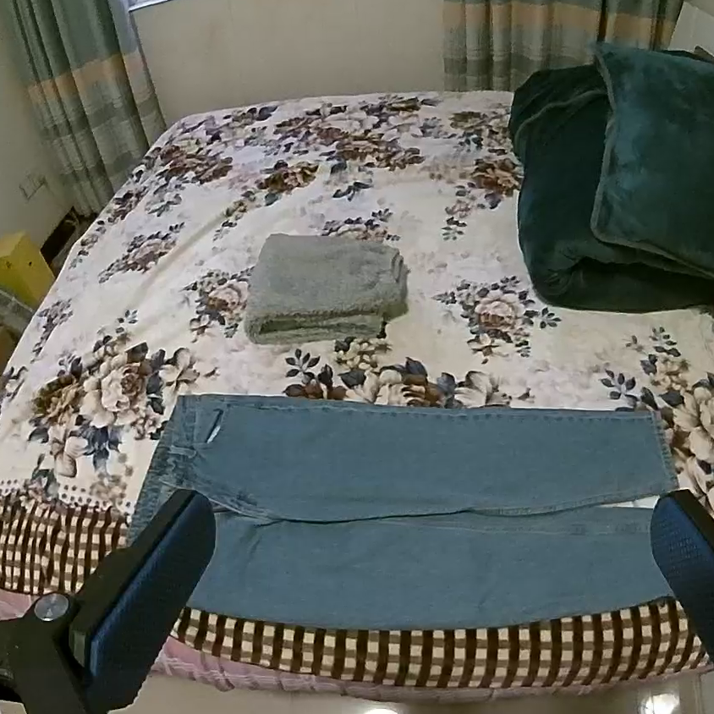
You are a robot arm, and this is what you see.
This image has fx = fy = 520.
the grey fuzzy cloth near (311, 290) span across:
31.8 centimetres.
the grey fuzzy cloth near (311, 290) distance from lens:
100.6 centimetres.
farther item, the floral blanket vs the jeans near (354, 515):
The floral blanket.
